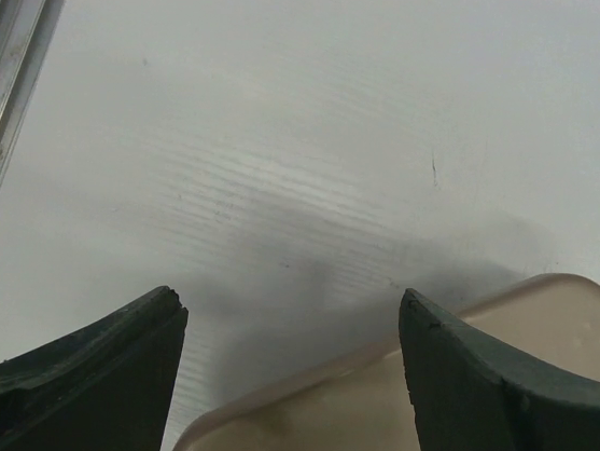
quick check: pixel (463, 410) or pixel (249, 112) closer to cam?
Pixel (463, 410)
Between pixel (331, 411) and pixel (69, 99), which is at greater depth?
Pixel (69, 99)
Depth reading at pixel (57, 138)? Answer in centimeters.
21.8 centimeters
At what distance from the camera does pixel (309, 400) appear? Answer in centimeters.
16.5 centimeters
